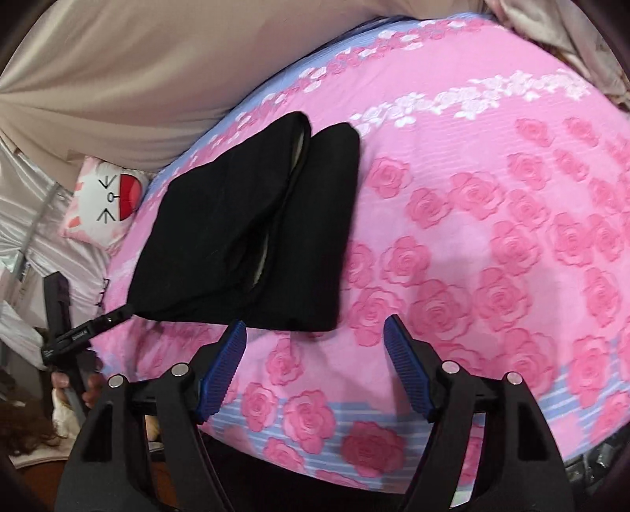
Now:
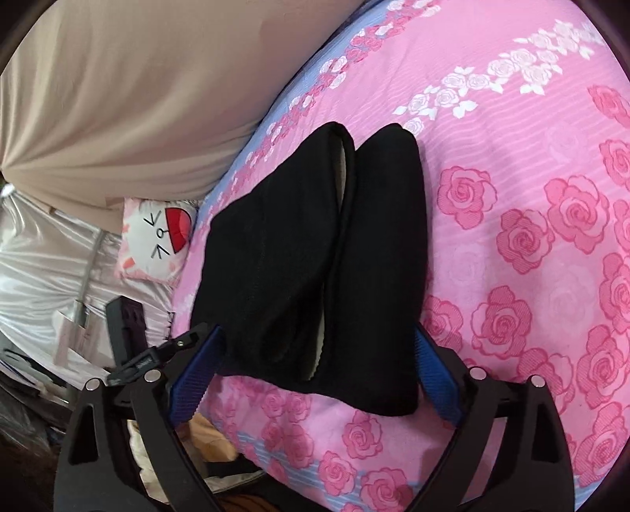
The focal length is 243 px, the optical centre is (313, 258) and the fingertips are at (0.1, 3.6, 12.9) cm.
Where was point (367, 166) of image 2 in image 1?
[314, 149]
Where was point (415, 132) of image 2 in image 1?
[361, 133]
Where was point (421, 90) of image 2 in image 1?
[377, 105]
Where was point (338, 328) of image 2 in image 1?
[277, 258]
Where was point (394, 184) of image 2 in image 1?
[332, 161]
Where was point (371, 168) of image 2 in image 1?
[317, 150]
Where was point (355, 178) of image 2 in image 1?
[306, 156]
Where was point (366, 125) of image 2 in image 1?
[325, 123]
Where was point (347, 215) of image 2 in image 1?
[295, 179]
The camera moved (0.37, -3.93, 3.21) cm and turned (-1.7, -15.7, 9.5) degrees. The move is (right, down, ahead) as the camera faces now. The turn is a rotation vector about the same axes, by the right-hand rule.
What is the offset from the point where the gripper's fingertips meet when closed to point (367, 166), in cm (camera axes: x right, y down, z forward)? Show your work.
In image 1: (314, 149)
Lens distortion: too large to triangulate
Depth ≈ 13.5 cm
Right of the camera ≈ 3.2 cm
Down from the camera ≈ -5.5 cm
Offset = (right, down, depth) - fingertips = (3.2, -5.5, 13.5) - (0.1, 3.6, 12.9) = (3.1, -9.1, 0.6) cm
If I closed now, would that point be between the fingertips? no
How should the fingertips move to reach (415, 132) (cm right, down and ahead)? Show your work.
In image 1: (361, 133)
Lens distortion: large, but it mostly cancels out here
Corrected for the turn = (361, 133) rotated by (1.7, 15.7, -9.5) degrees = (412, 100)
Shift in y = 100 - 132 = -32 px
Pixels from centre = 100 - 258 = -158 px
Depth = (focal length * move down - pixels from centre * move ahead) / shift = (243 * (-3.93) - (-158) * 3.21) / (-32) = (-954.99 - (-507.18)) / (-32) = -447.81 / (-32) = 14.0 cm
Right of the camera ≈ 7.0 cm
Down from the camera ≈ -8.7 cm
Offset = (right, down, depth) - fingertips = (7.0, -8.7, 14.0) - (0.1, 3.6, 12.9) = (6.9, -12.3, 1.1) cm
If I closed now, would that point be between the fingertips? no
